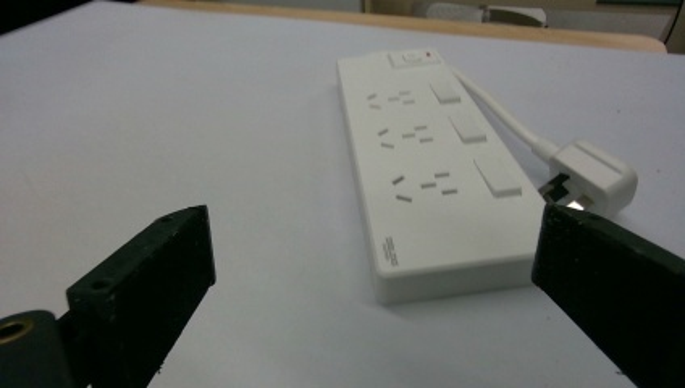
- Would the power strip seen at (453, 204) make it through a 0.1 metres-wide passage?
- Yep
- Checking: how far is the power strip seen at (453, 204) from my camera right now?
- From the viewpoint of this photo, the power strip seen at (453, 204) is 17.0 centimetres away.
